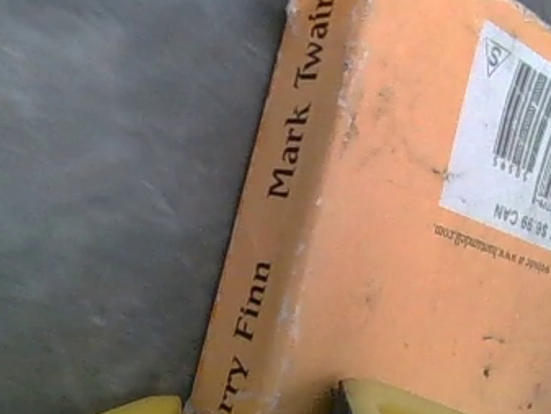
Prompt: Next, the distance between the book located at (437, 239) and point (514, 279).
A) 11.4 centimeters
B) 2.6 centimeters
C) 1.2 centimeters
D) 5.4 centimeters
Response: B)

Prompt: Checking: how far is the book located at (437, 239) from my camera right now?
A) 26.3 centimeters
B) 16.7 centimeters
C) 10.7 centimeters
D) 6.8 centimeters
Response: C)

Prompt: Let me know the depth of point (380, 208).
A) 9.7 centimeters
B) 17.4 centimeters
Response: A)

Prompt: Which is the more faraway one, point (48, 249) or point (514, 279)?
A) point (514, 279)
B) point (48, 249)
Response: A)

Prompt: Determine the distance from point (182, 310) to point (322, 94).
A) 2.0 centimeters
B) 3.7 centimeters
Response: B)

